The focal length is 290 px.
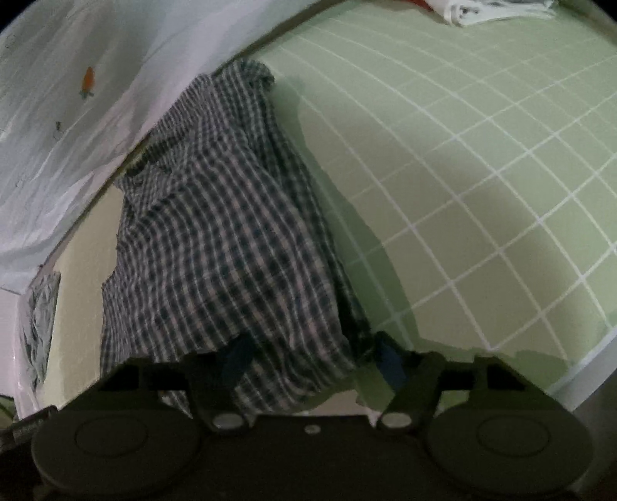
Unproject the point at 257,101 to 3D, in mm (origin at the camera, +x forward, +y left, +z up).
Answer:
(255, 59, 168)

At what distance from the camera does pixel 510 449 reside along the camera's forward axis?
3.7cm

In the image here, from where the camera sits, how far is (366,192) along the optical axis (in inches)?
7.73

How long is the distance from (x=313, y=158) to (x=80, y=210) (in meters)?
0.681

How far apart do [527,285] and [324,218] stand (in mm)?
141

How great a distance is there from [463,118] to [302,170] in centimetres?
14.0

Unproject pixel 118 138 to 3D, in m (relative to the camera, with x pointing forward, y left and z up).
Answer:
(0.466, 0.421, 0.275)

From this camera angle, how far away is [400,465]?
41mm

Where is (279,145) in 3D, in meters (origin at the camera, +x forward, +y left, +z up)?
(0.233, 0.030, 0.105)

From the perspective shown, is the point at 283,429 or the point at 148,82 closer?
the point at 283,429

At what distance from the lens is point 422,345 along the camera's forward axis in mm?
147

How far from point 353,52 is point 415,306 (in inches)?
12.45

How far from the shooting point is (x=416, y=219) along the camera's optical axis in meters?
0.174

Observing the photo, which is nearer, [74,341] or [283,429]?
[283,429]

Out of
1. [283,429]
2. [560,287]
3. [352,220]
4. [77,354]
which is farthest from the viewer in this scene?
[77,354]

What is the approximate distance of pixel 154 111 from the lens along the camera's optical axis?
46.1 centimetres

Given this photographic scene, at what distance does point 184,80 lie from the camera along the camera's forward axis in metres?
0.435

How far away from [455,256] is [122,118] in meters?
0.630

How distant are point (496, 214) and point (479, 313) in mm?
64

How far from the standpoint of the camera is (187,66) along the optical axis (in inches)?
16.33

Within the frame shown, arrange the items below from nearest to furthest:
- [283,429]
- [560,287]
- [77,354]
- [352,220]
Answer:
1. [283,429]
2. [560,287]
3. [352,220]
4. [77,354]

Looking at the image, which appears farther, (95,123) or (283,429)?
(95,123)

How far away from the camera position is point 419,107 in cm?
20.7
